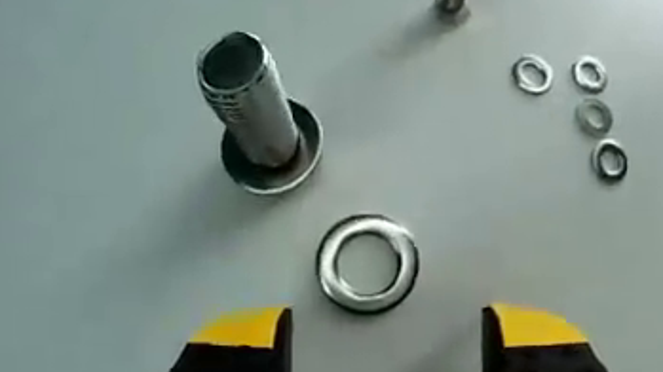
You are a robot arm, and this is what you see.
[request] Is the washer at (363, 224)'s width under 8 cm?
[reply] yes
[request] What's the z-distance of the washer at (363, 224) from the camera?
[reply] It's roughly 14.0 cm from the lens.
